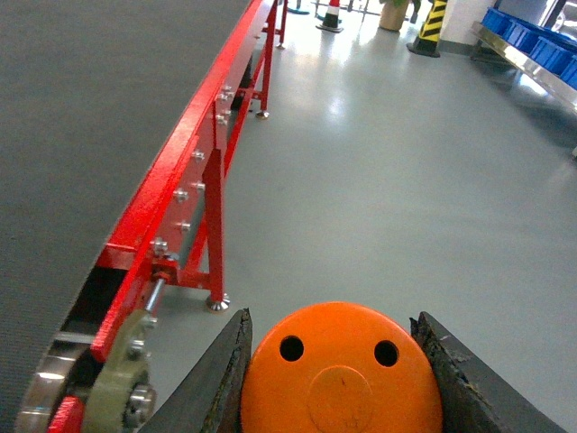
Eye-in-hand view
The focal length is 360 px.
Q: Quick sanity check: the orange cap near (340, 374) more than 3 centimeters out from the camera?
A. Yes B. No
A: A
Q: In this image, which is closer: the surface at (231, 50) or the surface at (204, 315)?
A. the surface at (231, 50) B. the surface at (204, 315)
A: A
Q: For this image, determine the depth of the surface at (128, 347).
A. 62.6 centimeters B. 14.8 centimeters C. 30.4 centimeters
A: C
